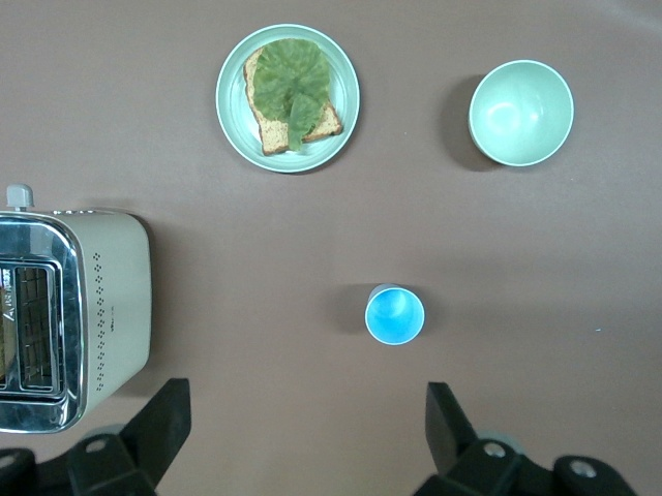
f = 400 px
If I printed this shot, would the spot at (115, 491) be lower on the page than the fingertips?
Yes
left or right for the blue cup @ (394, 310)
Right
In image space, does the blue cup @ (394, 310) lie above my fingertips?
Yes
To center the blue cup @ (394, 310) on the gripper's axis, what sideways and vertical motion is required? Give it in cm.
10 cm right, 6 cm down
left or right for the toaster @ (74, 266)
Left
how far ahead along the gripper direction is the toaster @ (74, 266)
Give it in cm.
Approximately 27 cm
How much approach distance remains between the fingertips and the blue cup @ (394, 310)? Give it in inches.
Approximately 17 in
